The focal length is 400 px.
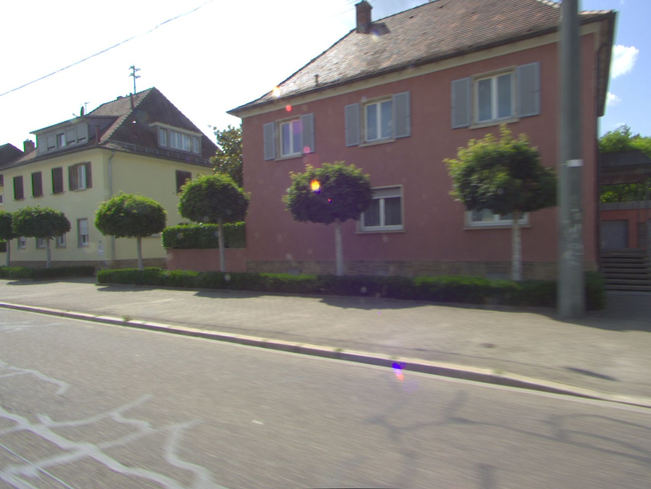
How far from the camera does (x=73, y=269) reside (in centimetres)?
2143

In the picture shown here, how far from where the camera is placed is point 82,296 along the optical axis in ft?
41.3

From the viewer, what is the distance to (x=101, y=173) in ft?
75.6

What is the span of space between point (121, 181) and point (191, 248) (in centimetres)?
801

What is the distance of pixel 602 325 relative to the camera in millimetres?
6689

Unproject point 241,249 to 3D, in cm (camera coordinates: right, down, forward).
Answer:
(-356, 21, 1723)

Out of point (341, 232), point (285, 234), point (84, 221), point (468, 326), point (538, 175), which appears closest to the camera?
point (468, 326)

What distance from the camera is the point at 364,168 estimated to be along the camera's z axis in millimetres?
13817

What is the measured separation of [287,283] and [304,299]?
1159 mm

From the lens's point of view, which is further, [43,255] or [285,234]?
[43,255]

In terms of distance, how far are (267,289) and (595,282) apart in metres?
8.28

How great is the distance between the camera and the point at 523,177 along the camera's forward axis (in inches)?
345

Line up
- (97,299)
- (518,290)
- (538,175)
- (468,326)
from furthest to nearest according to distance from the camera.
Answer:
(97,299) > (538,175) > (518,290) > (468,326)

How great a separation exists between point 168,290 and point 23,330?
522 cm

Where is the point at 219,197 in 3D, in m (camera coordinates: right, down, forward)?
(-3.50, -1.48, 13.48)

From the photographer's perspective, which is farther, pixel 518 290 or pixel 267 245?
pixel 267 245

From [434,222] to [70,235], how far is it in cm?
2253

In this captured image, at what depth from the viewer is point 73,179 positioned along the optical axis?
24562 mm

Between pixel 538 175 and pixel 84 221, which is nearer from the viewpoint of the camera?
pixel 538 175

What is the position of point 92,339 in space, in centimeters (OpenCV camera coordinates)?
(-407, 160, 725)

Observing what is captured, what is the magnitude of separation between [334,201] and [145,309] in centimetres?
530

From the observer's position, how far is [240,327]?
24.7 feet

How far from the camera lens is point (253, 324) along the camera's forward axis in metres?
7.68
